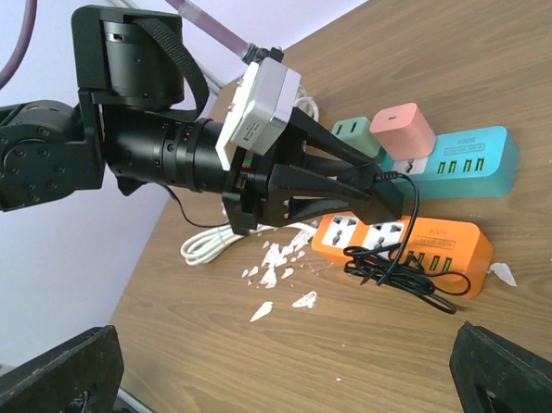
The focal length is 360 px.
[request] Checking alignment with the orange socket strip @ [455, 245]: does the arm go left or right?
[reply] right
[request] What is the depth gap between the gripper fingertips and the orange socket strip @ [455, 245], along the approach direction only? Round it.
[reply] 0.16 metres
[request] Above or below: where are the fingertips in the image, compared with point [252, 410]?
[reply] above
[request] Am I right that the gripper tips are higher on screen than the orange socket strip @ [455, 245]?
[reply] no
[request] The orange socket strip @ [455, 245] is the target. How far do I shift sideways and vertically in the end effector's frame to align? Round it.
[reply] right: 0.12 metres and down: 0.06 metres
